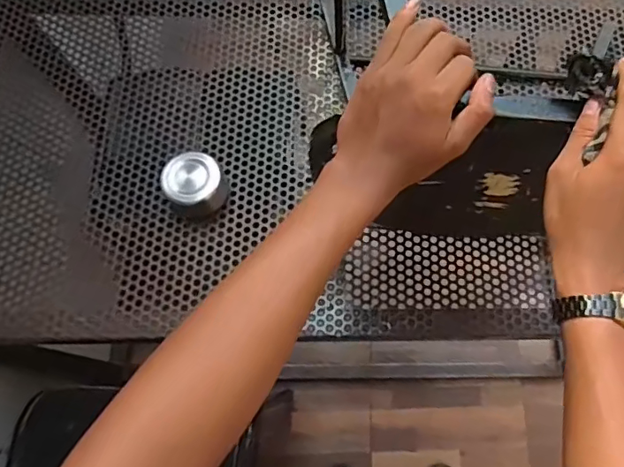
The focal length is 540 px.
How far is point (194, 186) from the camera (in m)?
0.732
